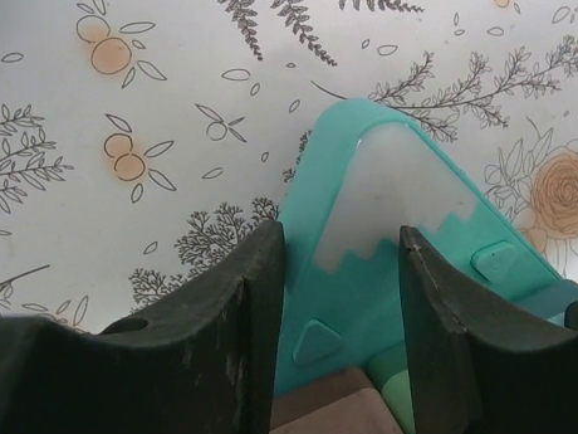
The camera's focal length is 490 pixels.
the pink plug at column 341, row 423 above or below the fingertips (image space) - below
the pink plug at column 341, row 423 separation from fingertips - 52 mm
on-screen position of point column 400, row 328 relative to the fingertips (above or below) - below
